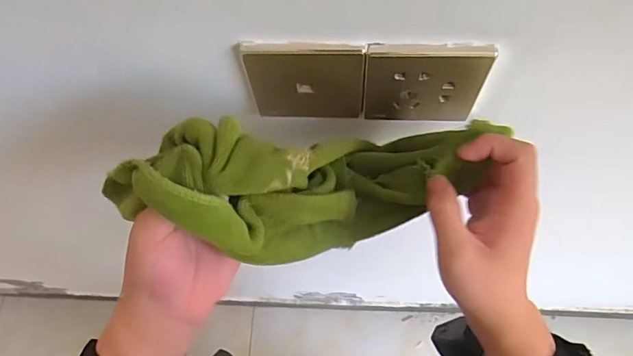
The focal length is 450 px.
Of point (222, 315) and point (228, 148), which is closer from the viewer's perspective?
point (228, 148)

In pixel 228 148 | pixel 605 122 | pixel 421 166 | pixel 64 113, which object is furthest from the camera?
pixel 605 122

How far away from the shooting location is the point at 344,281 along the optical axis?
1235 mm

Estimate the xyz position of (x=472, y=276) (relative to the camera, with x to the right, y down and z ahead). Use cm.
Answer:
(9.9, 6.3, 28.7)

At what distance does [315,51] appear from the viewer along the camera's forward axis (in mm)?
308

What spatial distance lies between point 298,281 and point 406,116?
95.4cm

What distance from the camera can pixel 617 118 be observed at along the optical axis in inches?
75.20

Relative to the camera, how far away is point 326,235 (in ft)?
1.155

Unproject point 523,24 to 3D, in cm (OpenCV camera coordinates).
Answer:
(96.5, -71.5, 210.5)

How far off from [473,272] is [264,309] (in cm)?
112.6

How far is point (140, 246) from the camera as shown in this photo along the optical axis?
275 mm

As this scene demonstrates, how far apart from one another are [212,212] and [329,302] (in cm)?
107.5

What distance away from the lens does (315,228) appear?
1.145 feet

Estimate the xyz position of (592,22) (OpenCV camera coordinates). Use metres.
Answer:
(1.171, -0.657, 1.909)

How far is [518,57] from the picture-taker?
207.1 cm

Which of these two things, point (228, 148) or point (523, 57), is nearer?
point (228, 148)

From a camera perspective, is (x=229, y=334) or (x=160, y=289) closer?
(x=160, y=289)

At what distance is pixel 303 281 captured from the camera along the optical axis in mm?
1248

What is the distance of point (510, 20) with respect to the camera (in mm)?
2156

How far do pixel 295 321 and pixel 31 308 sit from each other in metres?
0.860

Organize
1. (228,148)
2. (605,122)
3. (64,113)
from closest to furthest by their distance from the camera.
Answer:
(228,148)
(64,113)
(605,122)

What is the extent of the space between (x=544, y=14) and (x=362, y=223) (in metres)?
2.098

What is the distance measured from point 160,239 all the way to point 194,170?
4.7cm
